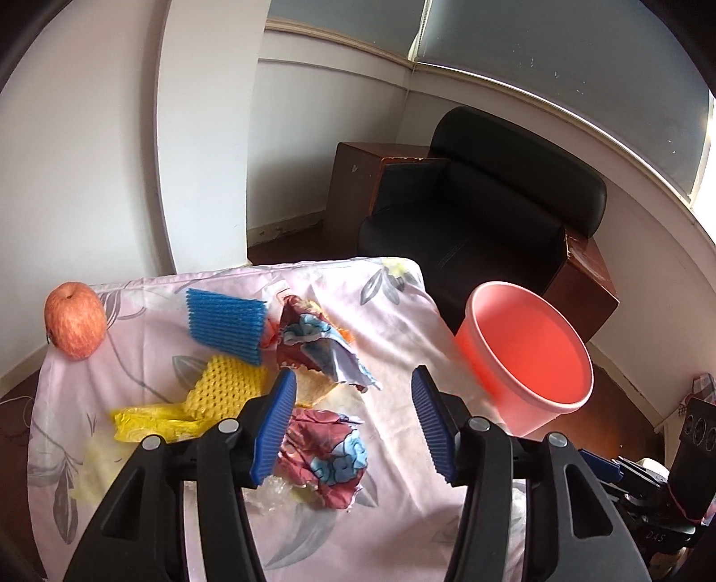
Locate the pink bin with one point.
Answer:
(527, 354)

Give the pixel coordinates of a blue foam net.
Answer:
(225,324)

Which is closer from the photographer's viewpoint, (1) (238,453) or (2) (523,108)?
(1) (238,453)

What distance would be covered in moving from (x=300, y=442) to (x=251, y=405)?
101 mm

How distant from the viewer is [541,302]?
0.38m

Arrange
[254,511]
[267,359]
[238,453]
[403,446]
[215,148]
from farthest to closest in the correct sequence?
[215,148], [267,359], [403,446], [254,511], [238,453]

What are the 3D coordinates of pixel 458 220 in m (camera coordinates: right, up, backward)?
(0.370, 0.262, -0.952)

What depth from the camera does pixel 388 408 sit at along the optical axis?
0.24m

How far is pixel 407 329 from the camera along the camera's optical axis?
31.0 centimetres

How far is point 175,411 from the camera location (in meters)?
0.16

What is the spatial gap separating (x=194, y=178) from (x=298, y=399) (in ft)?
2.28

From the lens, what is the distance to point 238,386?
0.644 feet

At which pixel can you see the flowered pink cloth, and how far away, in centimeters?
(393, 326), 31.6 centimeters

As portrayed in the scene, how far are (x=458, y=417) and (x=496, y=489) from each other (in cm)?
3.3

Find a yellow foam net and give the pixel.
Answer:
(228,387)

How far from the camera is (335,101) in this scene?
1.01 meters

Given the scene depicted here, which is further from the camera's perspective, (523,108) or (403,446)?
(523,108)

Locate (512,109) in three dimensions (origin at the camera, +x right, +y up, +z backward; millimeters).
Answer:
(695, 823, -900)

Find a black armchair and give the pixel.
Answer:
(482, 209)

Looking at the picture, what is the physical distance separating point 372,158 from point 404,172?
0.486ft

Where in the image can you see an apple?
(75, 319)

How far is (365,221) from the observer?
2.703 ft

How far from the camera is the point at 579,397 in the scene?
24.9 cm
